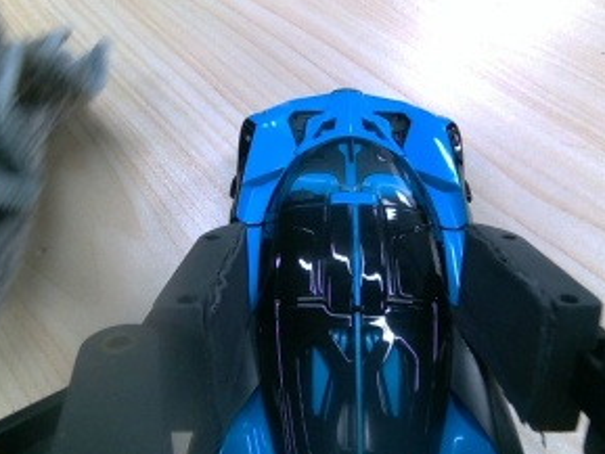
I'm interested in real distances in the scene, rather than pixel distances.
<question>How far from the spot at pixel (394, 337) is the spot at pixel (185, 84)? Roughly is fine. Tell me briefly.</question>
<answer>Close to 148 millimeters.</answer>
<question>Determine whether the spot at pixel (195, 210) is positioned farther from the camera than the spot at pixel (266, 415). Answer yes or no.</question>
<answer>yes</answer>
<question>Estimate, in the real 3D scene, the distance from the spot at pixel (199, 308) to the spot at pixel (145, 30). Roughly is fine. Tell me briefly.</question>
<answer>My estimate is 185 millimeters.</answer>
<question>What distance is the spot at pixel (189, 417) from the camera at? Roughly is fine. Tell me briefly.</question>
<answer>The depth is 71 millimeters.</answer>
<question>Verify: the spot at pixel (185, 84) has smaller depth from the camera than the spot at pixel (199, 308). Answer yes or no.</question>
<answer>no</answer>
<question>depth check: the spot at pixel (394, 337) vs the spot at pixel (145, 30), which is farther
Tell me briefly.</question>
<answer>The spot at pixel (145, 30) is deeper.</answer>
